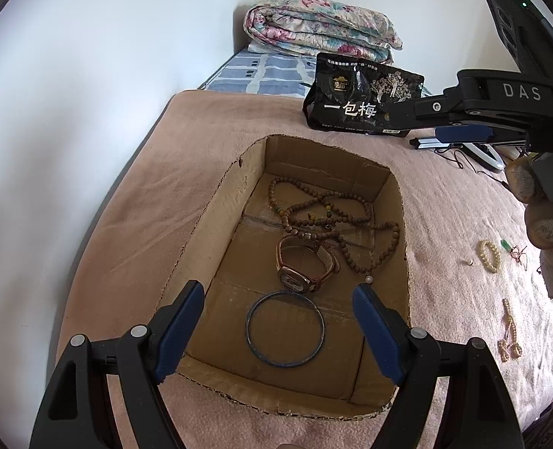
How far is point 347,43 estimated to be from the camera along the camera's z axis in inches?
31.35

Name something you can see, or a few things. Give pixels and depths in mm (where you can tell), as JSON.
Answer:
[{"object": "watch", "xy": [305, 263], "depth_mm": 232}, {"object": "cardboard box", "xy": [215, 208], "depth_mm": 204}, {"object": "wooden bead necklace", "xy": [336, 212]}, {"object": "blue bangle", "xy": [285, 329]}, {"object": "pearl bracelet", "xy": [490, 255]}, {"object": "pink blanket", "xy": [445, 197], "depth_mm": 331}]

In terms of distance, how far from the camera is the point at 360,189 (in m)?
0.285

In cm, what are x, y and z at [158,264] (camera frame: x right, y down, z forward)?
(-12.3, 4.2, 21.9)

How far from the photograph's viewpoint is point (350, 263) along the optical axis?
235 mm

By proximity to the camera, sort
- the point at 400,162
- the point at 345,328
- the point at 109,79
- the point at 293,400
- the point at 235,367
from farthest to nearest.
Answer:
1. the point at 400,162
2. the point at 109,79
3. the point at 345,328
4. the point at 235,367
5. the point at 293,400

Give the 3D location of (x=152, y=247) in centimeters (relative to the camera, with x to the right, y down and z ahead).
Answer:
(-13.6, 2.6, 22.9)

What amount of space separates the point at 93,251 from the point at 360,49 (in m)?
1.204

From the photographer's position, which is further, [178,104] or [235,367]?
[178,104]

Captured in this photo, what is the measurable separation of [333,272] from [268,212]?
100mm

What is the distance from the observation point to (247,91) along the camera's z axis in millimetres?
523

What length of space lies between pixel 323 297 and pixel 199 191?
0.194 m

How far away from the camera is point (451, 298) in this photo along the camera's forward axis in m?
0.219

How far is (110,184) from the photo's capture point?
283mm

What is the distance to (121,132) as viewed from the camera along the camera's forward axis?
28.8 centimetres

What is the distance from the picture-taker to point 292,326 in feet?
0.633

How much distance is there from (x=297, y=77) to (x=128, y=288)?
0.722 metres

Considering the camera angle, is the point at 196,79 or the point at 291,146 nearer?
the point at 291,146
